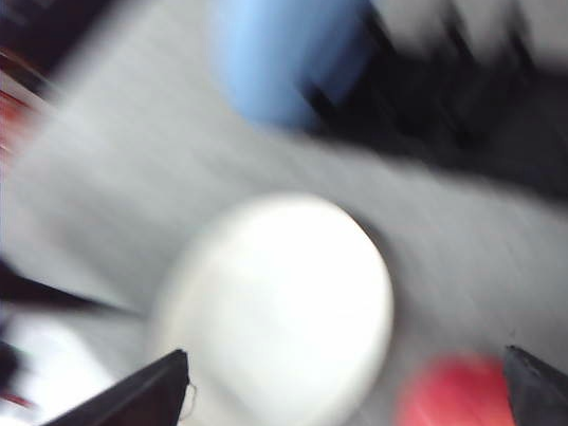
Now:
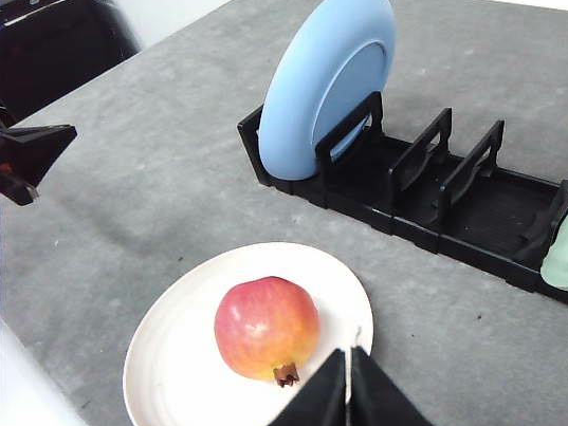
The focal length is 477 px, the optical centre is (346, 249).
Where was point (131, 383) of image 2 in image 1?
hidden
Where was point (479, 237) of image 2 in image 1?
[506, 154]
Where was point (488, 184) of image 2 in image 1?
[514, 78]
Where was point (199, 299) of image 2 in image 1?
[217, 279]
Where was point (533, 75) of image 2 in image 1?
out of view
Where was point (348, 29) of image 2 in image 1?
out of view
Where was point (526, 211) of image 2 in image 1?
[564, 107]
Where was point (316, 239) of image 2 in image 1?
[325, 188]
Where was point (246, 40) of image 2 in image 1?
out of view
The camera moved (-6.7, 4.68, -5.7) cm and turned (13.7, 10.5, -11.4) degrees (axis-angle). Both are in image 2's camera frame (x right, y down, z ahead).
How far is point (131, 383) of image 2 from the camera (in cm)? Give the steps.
Same point in image 1: hidden, so can't triangulate
Depth by eye ≈ 38.0 cm
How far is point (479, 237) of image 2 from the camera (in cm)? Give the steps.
Same point in image 1: (506, 154)
Lens distortion: small
Without the rotation = (506, 154) rotated by (-13.7, -10.5, 11.4) degrees = (416, 294)
Parallax in x = 416 - 479 = -63 px
Pixels from centre = 416 - 346 = 70 px
Depth = (focal length · move right - pixels from centre · move ahead) / parallax = (477 · (-6.7) - 70 · (-5.7)) / (-63) = (-3195.9 - (-399)) / (-63) = -2796.9 / (-63) = 44.4 cm
